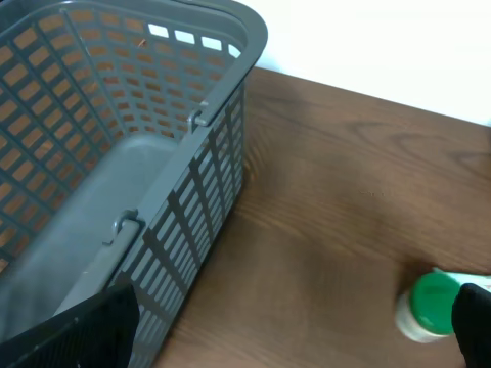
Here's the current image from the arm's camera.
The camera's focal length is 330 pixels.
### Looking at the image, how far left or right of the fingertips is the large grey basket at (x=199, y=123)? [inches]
2.8 inches left.

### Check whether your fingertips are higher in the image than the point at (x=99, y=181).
No.

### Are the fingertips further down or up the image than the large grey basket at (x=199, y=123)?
Down.

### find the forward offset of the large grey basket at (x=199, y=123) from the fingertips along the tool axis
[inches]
6.9 inches.

